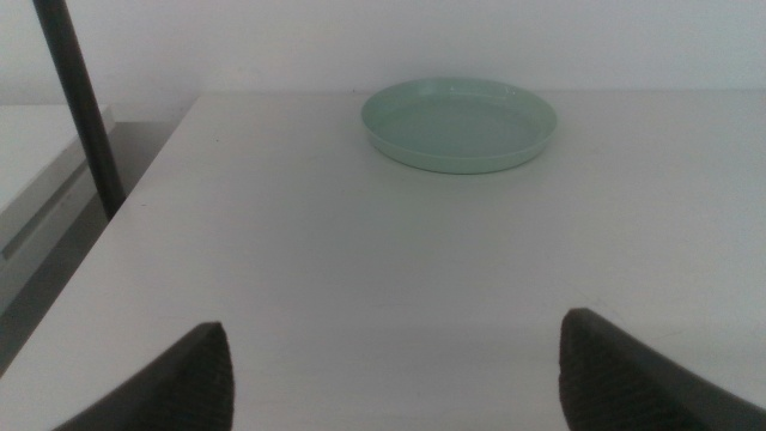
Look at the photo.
the dark pole at (81, 108) from gripper fingertips (metres) = 0.373
